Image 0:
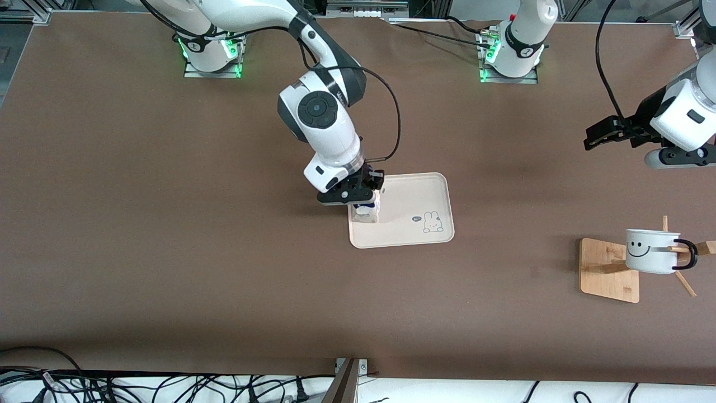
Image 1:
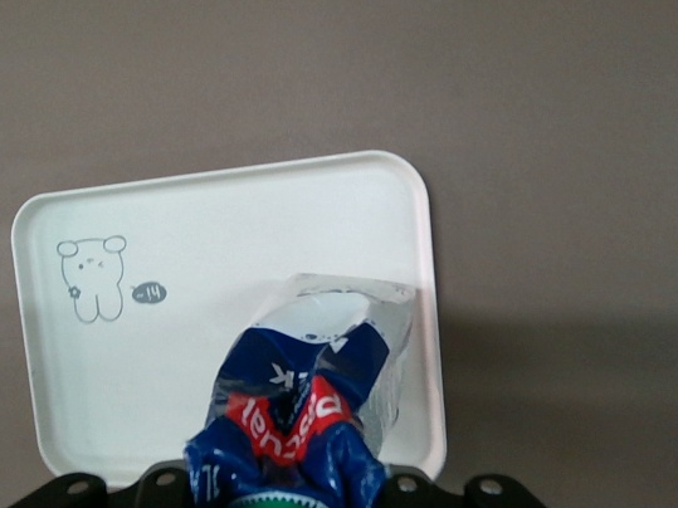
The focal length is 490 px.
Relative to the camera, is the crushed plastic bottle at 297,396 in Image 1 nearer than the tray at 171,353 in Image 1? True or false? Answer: True
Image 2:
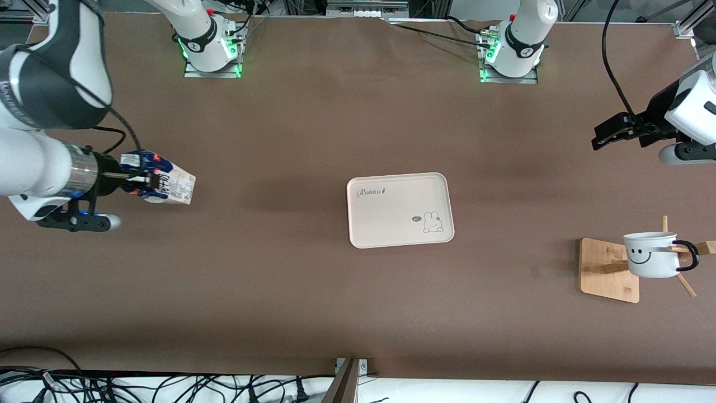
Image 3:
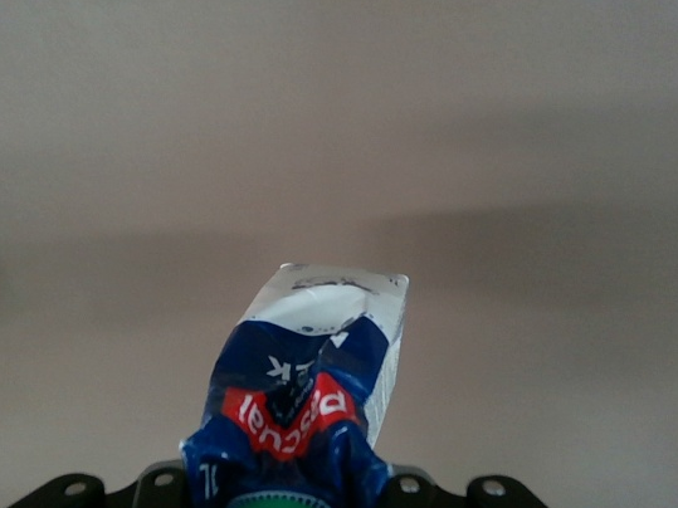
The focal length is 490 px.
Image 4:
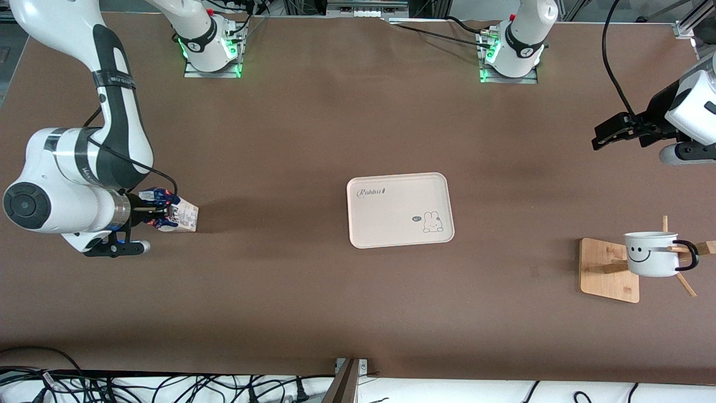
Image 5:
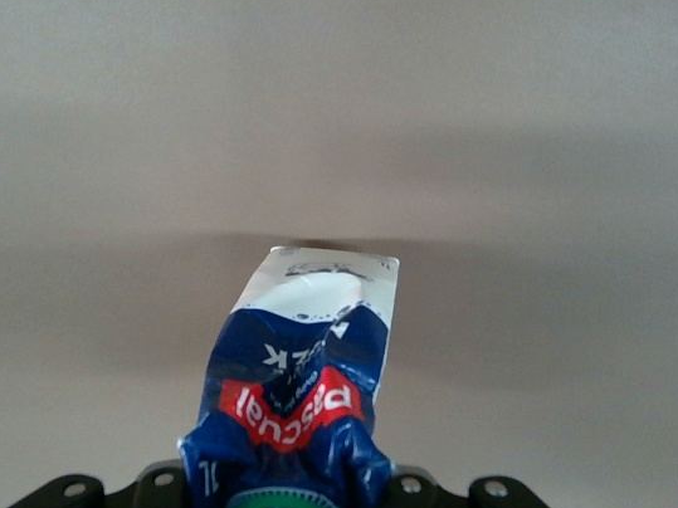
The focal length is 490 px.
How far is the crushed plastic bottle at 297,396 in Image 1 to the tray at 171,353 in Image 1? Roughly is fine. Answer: 250 millimeters or so.
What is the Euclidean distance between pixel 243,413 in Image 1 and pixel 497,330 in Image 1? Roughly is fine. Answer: Best guess: 225 millimeters.
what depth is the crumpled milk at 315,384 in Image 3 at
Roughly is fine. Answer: Depth: 123 millimeters.
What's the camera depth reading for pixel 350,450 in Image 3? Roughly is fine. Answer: Depth: 110 millimeters.
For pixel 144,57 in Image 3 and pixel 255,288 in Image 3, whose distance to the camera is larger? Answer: It's pixel 255,288 in Image 3.
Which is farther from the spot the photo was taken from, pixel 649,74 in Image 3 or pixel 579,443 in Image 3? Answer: Farther: pixel 579,443 in Image 3
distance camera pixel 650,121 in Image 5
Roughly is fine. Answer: The camera is 293 millimeters from pixel 650,121 in Image 5.
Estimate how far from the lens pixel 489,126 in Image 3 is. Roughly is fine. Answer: Pixel 489,126 in Image 3 sits about 449 millimeters away.
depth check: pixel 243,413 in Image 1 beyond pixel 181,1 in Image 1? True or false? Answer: False
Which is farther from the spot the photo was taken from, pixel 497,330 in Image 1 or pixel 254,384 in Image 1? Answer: Pixel 497,330 in Image 1 is further.
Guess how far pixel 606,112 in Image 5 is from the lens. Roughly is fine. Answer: The camera is 290 millimeters from pixel 606,112 in Image 5.
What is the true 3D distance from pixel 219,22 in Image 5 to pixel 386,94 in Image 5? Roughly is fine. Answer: My estimate is 101 millimeters.
